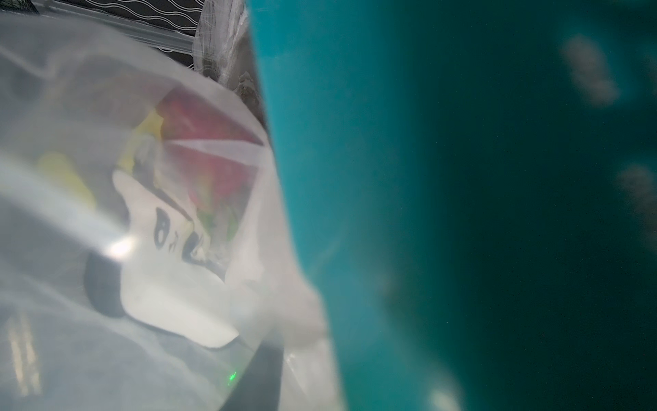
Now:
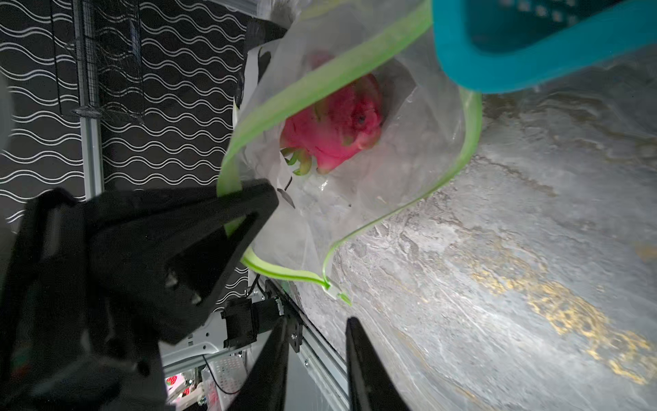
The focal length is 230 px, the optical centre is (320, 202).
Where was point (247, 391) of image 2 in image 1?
on the gripper
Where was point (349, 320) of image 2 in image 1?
moved
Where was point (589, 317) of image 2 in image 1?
out of view
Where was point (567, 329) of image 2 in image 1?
out of view
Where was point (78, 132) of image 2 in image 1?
out of view
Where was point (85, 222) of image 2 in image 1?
moved
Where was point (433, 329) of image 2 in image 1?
out of view
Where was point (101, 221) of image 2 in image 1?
moved
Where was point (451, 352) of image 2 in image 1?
out of view
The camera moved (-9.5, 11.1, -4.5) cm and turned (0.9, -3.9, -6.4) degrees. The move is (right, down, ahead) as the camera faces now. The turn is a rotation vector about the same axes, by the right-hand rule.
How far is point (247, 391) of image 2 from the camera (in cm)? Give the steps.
Same point in image 1: it moves with the camera, so can't triangulate
Depth by eye ≈ 6.2 cm
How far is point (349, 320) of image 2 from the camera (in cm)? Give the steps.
Same point in image 1: it moved, so can't triangulate
Depth by eye ≈ 9.1 cm
